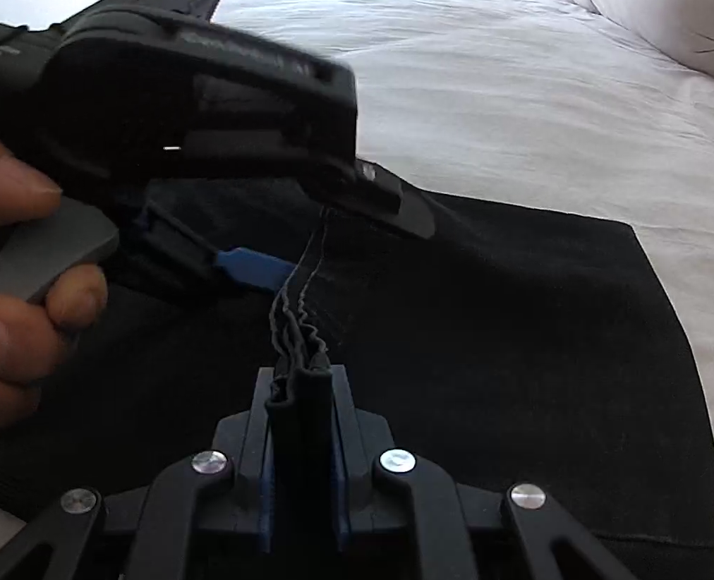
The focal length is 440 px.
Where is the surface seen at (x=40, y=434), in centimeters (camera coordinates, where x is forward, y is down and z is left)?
(14.4, 6.6, 13.3)

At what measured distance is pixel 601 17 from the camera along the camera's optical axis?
2.828 feet

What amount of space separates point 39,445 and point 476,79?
19.19 inches

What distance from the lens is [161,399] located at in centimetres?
16.4

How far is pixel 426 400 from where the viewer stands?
0.172 meters

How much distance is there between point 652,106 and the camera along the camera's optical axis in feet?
1.396

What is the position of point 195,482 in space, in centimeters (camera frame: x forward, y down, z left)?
(7.4, 3.7, 3.0)

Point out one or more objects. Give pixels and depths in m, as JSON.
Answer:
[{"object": "white bed", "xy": [509, 94], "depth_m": 0.399}]

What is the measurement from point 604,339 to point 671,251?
4.59 inches

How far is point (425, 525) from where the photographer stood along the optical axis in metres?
0.066

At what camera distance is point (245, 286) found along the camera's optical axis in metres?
0.199

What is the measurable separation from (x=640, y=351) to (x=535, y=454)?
83 mm

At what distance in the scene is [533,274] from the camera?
0.707ft

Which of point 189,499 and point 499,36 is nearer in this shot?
point 189,499

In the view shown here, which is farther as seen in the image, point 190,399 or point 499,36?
point 499,36

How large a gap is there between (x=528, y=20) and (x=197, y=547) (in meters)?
0.928

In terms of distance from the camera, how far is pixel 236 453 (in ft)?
0.287

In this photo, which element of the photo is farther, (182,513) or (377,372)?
(377,372)
